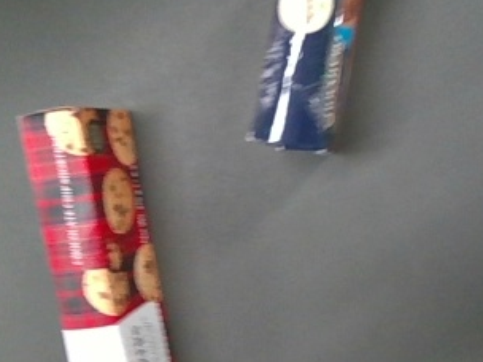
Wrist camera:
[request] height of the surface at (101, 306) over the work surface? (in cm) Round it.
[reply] 7
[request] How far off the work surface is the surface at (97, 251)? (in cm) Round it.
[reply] 7
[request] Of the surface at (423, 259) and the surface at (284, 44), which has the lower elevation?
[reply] surface at (423, 259)
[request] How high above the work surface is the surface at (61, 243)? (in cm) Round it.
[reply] 7
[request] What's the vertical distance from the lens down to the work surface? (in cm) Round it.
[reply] 47
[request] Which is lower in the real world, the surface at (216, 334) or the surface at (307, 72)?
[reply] surface at (216, 334)
